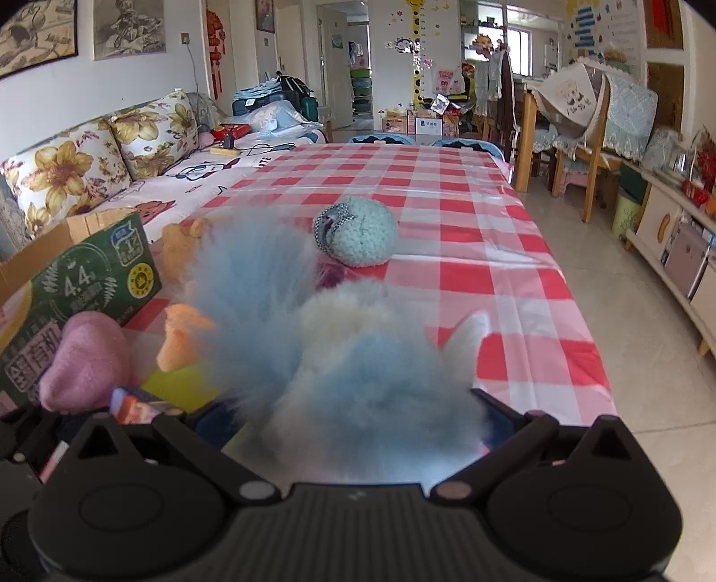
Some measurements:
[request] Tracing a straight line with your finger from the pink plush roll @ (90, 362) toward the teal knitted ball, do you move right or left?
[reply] right
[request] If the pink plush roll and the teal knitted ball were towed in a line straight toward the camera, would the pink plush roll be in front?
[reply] yes
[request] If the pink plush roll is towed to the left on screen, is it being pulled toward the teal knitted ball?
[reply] no
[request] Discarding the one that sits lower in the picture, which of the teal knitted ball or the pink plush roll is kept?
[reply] the teal knitted ball
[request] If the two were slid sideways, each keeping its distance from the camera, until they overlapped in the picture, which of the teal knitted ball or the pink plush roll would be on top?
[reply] the pink plush roll
